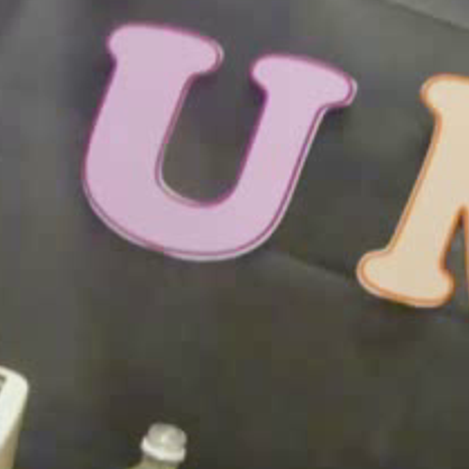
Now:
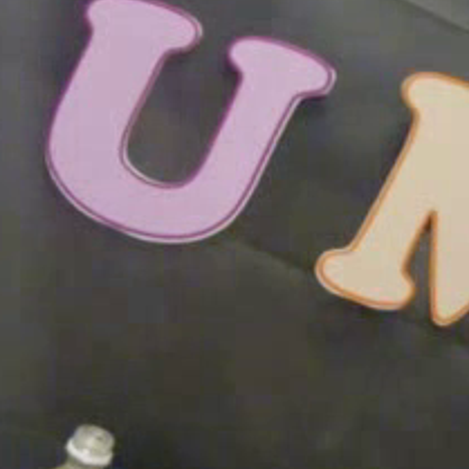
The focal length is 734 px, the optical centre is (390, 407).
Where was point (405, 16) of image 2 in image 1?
[414, 24]
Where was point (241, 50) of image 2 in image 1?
[262, 69]
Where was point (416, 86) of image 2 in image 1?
[434, 90]
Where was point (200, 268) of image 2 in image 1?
[244, 281]
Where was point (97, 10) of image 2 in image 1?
[118, 40]
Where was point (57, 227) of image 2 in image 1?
[100, 252]
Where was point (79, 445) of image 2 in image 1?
[153, 442]
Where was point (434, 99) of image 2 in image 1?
[453, 101]
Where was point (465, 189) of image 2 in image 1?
out of view
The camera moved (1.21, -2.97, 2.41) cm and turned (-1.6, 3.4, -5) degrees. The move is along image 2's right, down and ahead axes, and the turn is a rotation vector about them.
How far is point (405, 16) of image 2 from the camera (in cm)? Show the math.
Same point in image 1: (414, 24)
Lens distortion: too large to triangulate
Depth ≈ 76.1 cm
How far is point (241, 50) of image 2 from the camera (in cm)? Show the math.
Same point in image 1: (262, 69)
Lens distortion: too large to triangulate
Depth ≈ 73.9 cm
